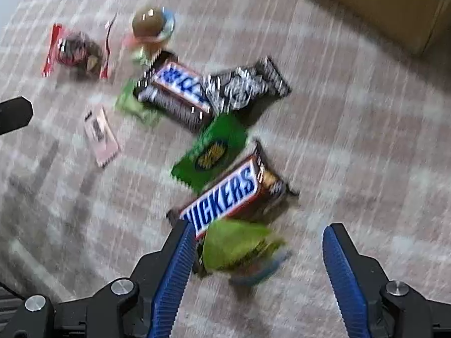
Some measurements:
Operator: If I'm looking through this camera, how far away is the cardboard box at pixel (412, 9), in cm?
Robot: 13.0 cm.
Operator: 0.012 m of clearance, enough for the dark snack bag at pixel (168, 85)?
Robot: No.
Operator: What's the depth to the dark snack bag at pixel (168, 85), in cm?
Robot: 18.3 cm.
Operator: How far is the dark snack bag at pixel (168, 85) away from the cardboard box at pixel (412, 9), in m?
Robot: 0.149 m.
